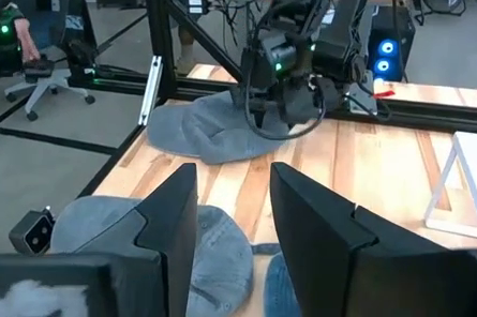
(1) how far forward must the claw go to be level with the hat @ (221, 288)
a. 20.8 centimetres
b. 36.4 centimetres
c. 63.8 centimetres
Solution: a
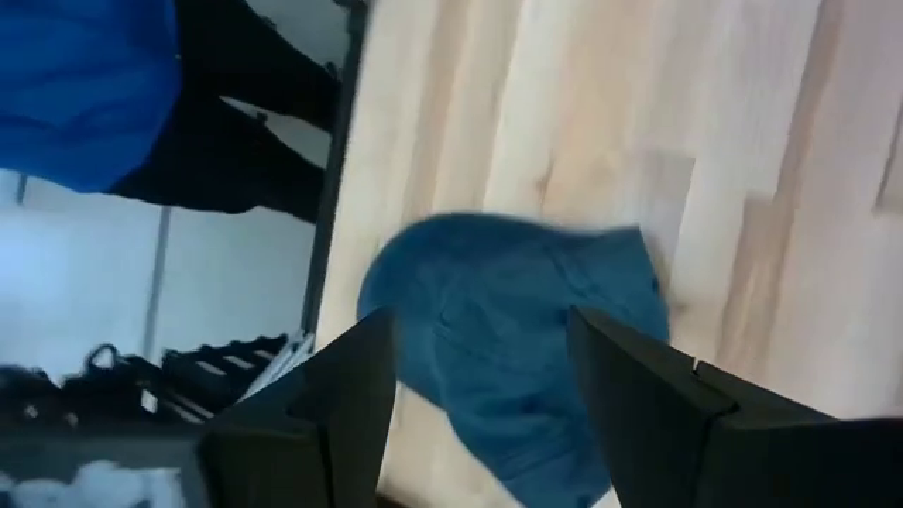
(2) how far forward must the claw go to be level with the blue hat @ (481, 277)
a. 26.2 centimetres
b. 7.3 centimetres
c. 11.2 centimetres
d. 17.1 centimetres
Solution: d
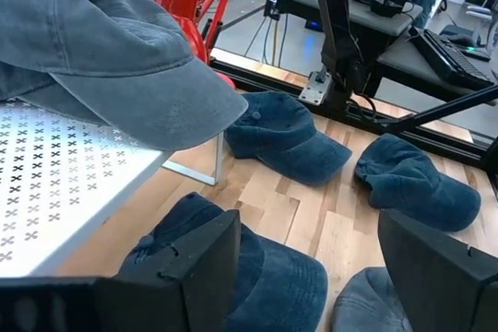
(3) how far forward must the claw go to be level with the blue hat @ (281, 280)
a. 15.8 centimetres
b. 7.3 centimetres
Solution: a
